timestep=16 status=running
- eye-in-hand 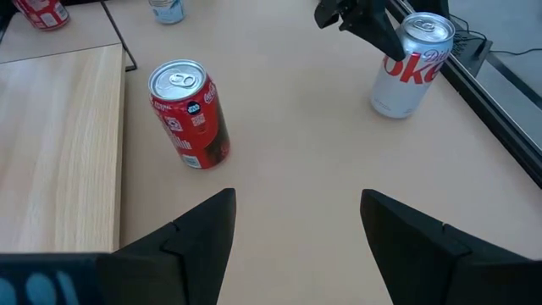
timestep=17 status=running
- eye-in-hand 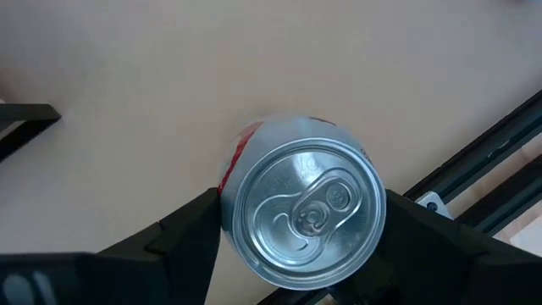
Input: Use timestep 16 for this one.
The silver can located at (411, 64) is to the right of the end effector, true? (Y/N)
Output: Y.
